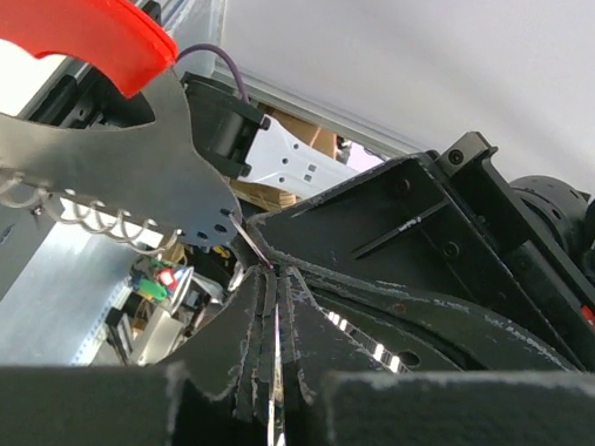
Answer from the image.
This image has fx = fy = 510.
the point at [211, 342] range from camera	0.09 m
camera-to-point at [401, 95] distance	0.79 m
the point at [154, 310] → the point at [211, 342] length	1.04 m
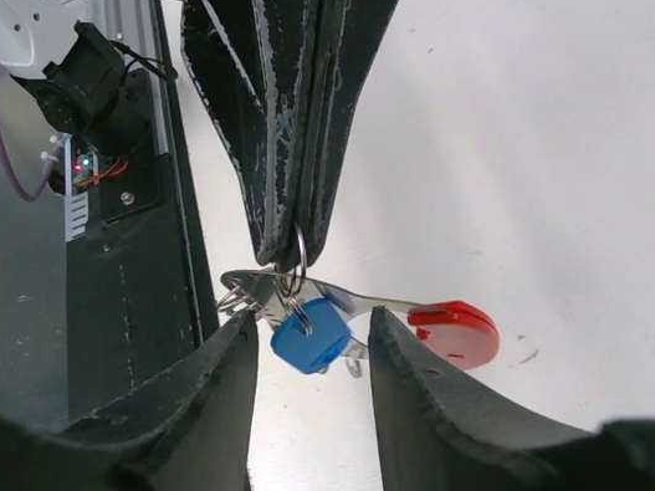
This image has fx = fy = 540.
the point at [440, 257] range from camera	0.45 m
camera-to-point at [101, 158] distance	0.59 m
the point at [101, 158] → the point at [408, 226] length	0.35 m
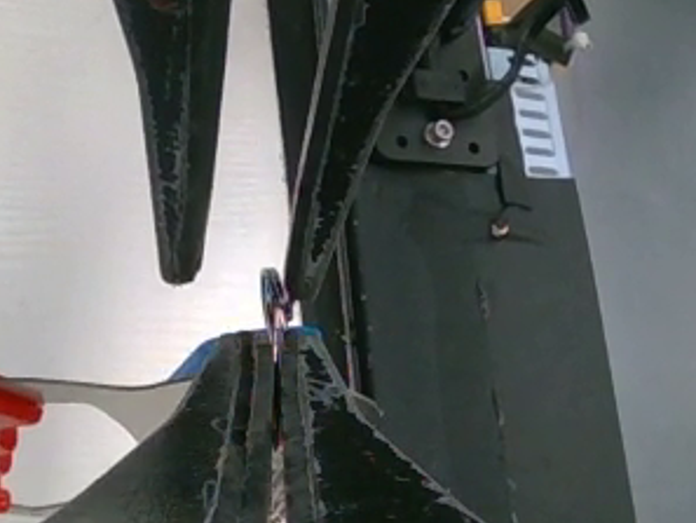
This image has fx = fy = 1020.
the point at [202, 90] range from camera	0.13 m
camera-to-point at [563, 55] distance	0.54 m
the point at [563, 55] → the point at [202, 90] length	0.44 m
